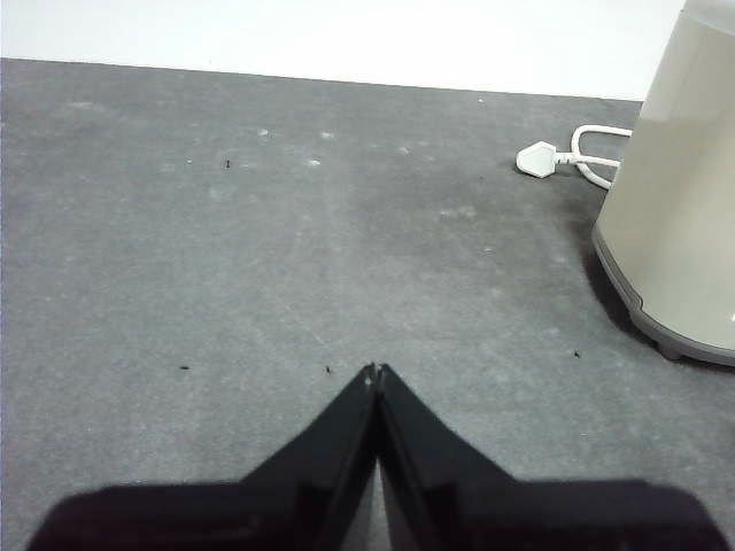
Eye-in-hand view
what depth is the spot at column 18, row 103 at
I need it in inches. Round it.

20 in from the camera.

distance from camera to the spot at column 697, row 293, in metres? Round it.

The spot at column 697, row 293 sits about 0.28 m away.

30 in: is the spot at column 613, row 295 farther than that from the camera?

no

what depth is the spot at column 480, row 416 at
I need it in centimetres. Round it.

The depth is 26 cm.

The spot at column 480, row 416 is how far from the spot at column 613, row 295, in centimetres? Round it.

Just about 16 cm.

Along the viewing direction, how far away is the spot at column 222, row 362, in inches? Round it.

Approximately 11 in.

